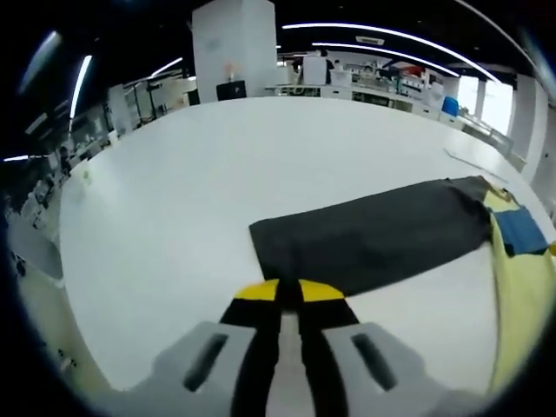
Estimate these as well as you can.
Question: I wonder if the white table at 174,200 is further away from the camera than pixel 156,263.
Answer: Yes.

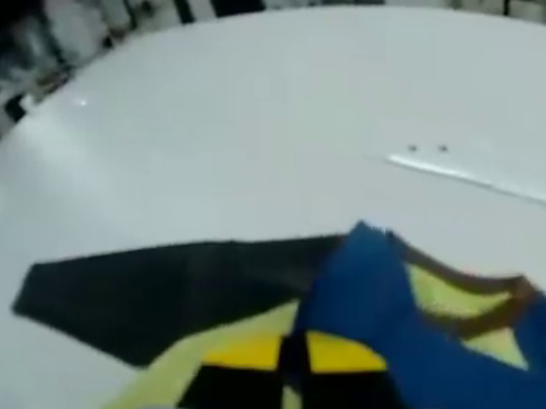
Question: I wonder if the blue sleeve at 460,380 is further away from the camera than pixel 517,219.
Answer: No.

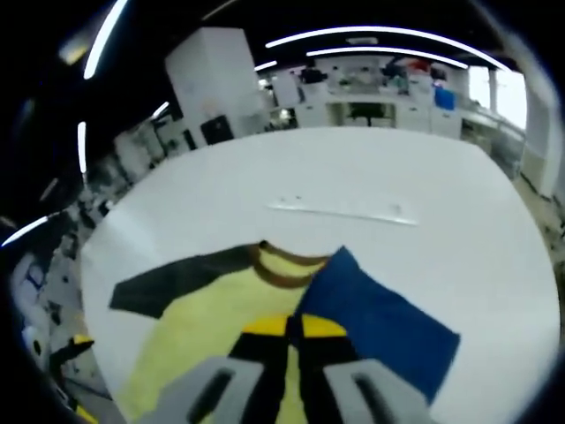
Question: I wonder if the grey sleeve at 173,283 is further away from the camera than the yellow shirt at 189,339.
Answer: Yes.

